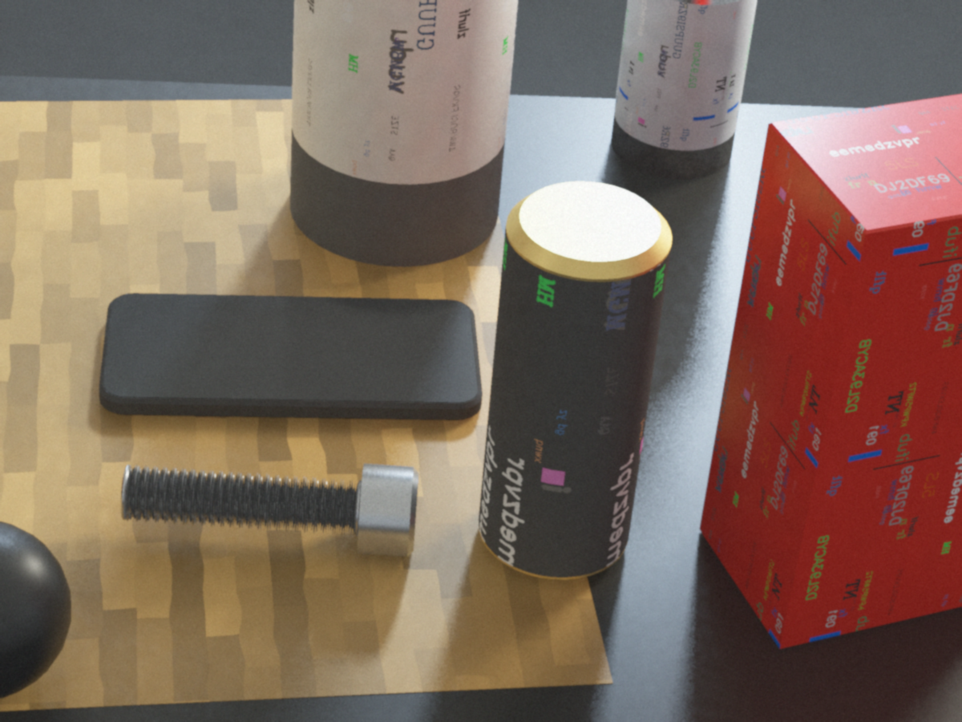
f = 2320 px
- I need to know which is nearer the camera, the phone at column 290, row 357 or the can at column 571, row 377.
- The can.
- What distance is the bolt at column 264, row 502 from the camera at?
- About 78.9 centimetres.
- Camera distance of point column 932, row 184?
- About 69.8 centimetres.
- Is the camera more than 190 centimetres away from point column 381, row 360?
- No.
